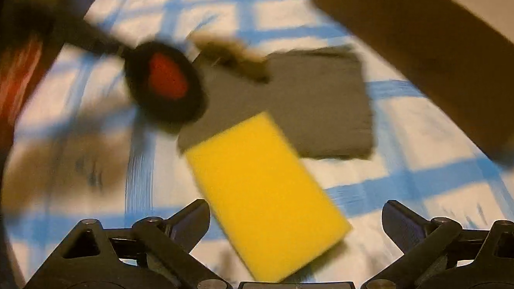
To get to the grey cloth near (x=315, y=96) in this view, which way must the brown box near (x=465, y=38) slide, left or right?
left
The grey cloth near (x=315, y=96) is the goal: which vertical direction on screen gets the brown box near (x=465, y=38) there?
down
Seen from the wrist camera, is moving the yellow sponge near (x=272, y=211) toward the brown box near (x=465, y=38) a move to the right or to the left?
right
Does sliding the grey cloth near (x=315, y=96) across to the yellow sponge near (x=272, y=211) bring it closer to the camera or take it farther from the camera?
closer
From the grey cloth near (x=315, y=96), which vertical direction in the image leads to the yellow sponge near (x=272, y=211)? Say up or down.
down
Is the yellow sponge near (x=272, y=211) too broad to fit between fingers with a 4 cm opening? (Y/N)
Y
